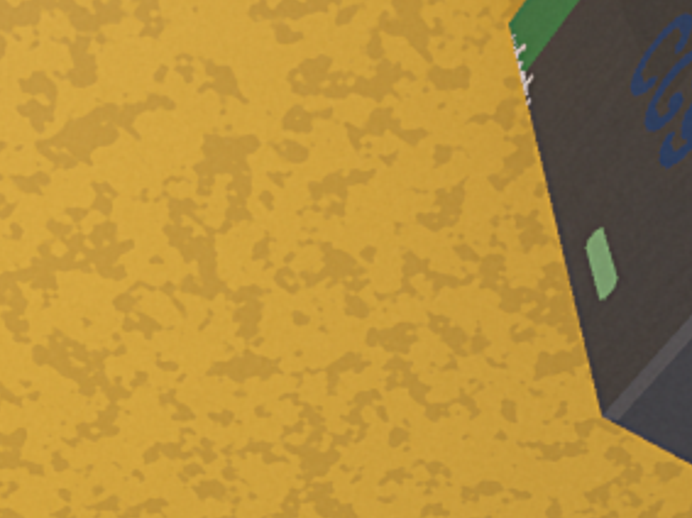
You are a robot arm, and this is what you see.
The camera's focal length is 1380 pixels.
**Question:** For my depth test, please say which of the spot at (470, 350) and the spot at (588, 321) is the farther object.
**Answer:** The spot at (470, 350)

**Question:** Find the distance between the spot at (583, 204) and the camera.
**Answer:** 127 mm

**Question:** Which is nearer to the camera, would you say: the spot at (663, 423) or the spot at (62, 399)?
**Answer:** The spot at (663, 423)

